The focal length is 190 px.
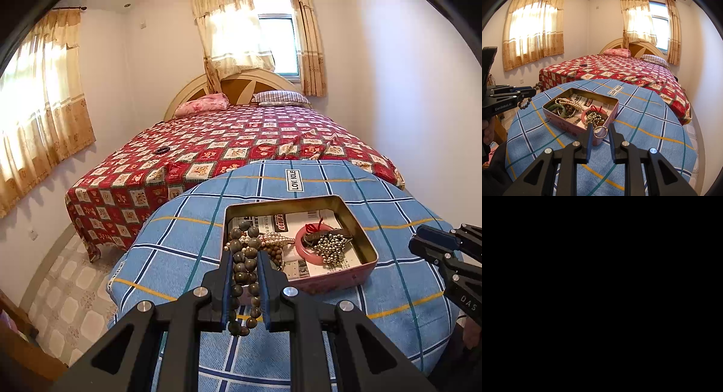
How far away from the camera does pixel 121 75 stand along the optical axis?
1656 mm

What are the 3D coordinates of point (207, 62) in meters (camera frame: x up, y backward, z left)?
(1.782, -1.735, 0.437)

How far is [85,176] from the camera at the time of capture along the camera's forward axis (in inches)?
30.29

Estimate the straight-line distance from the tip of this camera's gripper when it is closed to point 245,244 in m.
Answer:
0.009

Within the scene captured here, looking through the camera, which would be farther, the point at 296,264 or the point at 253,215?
the point at 253,215

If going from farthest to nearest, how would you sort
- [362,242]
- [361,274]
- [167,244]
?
[167,244] > [362,242] > [361,274]

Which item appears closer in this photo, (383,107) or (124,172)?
(124,172)

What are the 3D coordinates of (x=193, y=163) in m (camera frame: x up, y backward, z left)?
(0.149, -0.598, 0.167)

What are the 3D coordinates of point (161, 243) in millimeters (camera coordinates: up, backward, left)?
(-61, -289, 137)

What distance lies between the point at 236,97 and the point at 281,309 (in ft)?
7.987

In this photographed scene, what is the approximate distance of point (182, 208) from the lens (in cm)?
36.7

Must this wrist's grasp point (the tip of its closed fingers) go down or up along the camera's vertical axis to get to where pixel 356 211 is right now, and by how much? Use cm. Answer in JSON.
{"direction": "up", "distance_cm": 2.7}

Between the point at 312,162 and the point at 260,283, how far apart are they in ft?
1.491

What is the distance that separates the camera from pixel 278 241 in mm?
251

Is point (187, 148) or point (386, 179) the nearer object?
point (386, 179)

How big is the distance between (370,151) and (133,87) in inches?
116.40

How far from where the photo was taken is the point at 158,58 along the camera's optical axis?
5.627 ft

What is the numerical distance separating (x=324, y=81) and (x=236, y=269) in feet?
8.171

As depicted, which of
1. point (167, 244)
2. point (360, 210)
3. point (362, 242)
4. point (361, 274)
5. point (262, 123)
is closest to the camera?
point (361, 274)

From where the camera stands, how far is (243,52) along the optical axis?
1.657m

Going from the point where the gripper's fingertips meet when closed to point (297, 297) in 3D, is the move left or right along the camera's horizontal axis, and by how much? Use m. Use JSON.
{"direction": "right", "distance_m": 0.024}

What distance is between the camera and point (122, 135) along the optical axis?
197.2 cm

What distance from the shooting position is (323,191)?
37.7 cm

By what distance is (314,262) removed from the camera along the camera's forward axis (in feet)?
0.790

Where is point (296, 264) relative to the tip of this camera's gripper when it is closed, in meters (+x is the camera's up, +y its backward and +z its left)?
(-0.046, -0.117, -0.076)

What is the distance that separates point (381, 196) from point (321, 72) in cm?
218.5

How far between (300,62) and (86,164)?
8.970 ft
